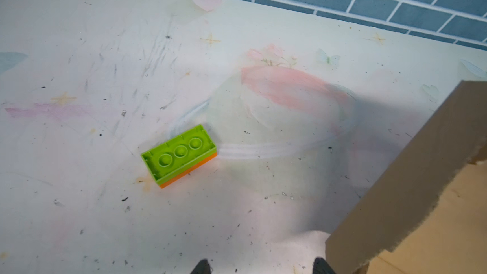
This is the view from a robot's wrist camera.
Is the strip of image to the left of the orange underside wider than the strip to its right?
No.
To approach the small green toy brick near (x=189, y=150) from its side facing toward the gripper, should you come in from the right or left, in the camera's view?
Right.
